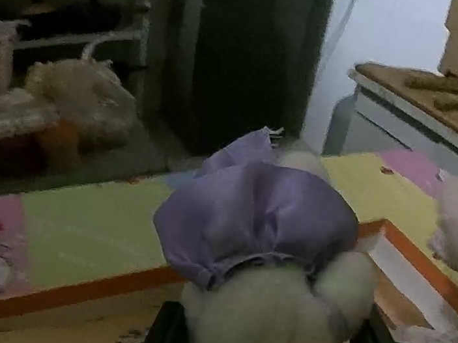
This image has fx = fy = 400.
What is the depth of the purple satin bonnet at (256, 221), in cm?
11.4
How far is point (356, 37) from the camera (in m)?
1.83
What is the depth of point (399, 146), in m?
1.07
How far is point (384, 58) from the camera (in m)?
1.72
